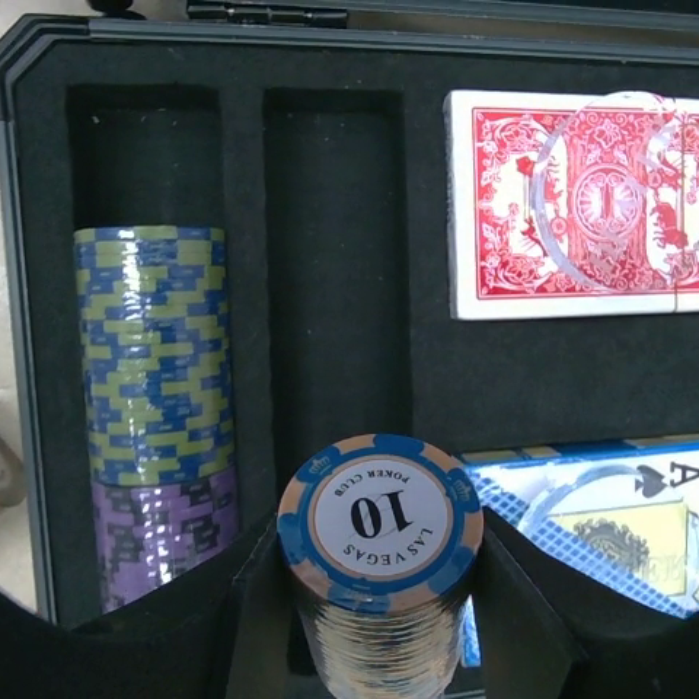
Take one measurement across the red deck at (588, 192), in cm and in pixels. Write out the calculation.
True span ~ 6.3 cm
Edge pixels: (588, 96), (588, 315)
Apparent span = 315 - 96 = 219 px
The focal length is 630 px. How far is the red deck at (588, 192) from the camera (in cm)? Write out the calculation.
Depth = focal length * true span / apparent span = 630 * 6.3 / 219 = 18.1 cm
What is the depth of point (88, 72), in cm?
16.5
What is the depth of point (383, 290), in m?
0.205
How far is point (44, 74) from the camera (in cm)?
16.3
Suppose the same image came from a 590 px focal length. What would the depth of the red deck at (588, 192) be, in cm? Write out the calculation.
Depth = focal length * true span / apparent span = 590 * 6.3 / 219 = 17.0 cm
